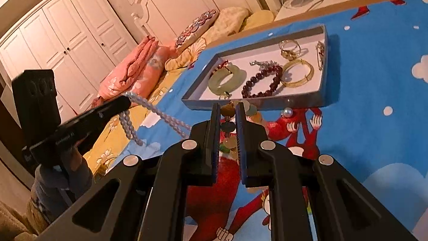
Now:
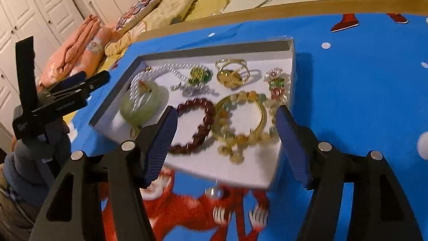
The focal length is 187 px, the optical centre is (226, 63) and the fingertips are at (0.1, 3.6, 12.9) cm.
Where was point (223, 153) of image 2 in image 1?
[290, 88]
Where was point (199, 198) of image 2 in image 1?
[276, 121]
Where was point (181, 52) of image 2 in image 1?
[252, 45]
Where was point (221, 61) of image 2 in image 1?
[282, 42]
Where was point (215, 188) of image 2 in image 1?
[287, 108]
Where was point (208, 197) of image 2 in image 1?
[283, 117]
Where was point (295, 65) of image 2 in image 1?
[327, 41]
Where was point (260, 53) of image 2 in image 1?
[306, 37]
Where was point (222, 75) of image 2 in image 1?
[283, 53]
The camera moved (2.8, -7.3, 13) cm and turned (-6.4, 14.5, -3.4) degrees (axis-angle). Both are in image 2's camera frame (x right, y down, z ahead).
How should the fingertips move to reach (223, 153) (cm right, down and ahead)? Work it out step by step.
Same point in image 1: (290, 88)
Lens distortion: small
With the camera's turn undone = (290, 88) rotated by (6.4, -14.5, 3.4) degrees = (239, 68)
Parallax in y = 68 − 153 = -85 px
Pixels from centre = 68 − 63 = 5 px
Depth = (focal length × move down − pixels from centre × move ahead) / parallax = (187 × (-7.3) − 5 × 13) / (-85) = (-1365.1 − 65) / (-85) = -1430.1 / (-85) = 16.8 cm
Right of the camera ≈ -0.3 cm
Down from the camera ≈ 8.7 cm
From the fingertips = (right, down, depth) − fingertips = (-0.3, 8.7, 16.8) − (0.1, 3.6, 12.9) = (-0.4, 5.1, 3.9) cm
Between the fingers? no
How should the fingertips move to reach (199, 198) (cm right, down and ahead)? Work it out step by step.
Same point in image 1: (276, 121)
Lens distortion: too large to triangulate
Depth by eye ≈ 14.3 cm
Right of the camera ≈ -2.6 cm
Down from the camera ≈ 12.8 cm
From the fingertips = (right, down, depth) − fingertips = (-2.6, 12.8, 14.3) − (0.1, 3.6, 12.9) = (-2.7, 9.2, 1.4) cm
Between the fingers? no
